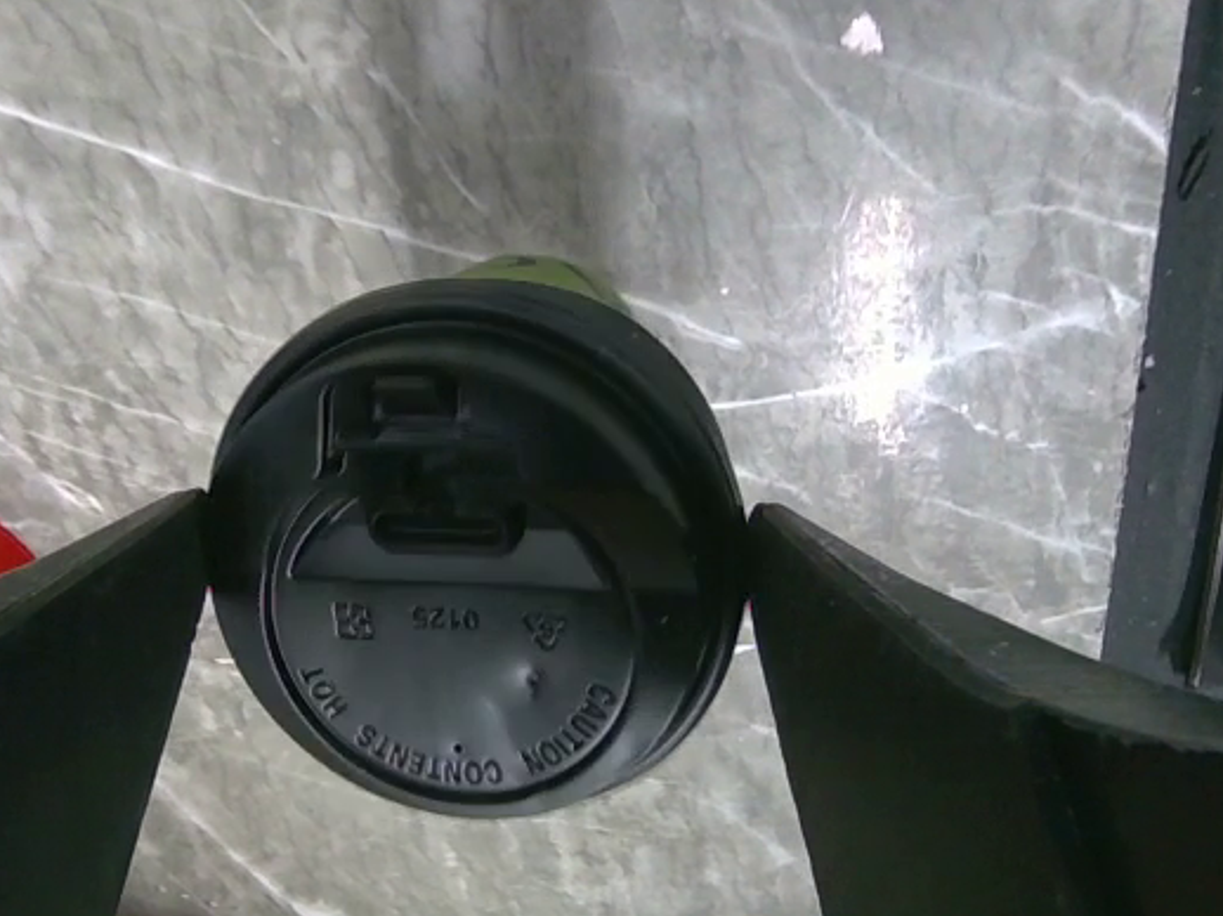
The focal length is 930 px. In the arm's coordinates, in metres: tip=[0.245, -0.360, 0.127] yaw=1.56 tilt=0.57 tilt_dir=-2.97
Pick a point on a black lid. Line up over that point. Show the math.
Black lid: at (478, 598)
Spot straight below the gripper: (477, 519)
Gap right in the picture ≈ 0.003 m
Gap up in the picture ≈ -0.007 m
Picture right, in the arm's axes = (cos(yaw), sin(yaw)) = (cos(1.56), sin(1.56)) = (0.011, 1.000)
Picture up, in the arm's axes = (-sin(yaw), cos(yaw)) = (-1.000, 0.011)
Move = gap right × picture right + gap up × picture up = 0.003 × (0.011, 1.000) + (-0.007) × (-1.000, 0.011) = (0.007, 0.003) m
New position = tip + move = (0.245, -0.360) + (0.007, 0.003) = (0.252, -0.357) m
Distance to move = √(0.007² + 0.003²) = 0.008 m
Lined up to begin with (within 0.02 m)? 0.008 < 0.02, so yes
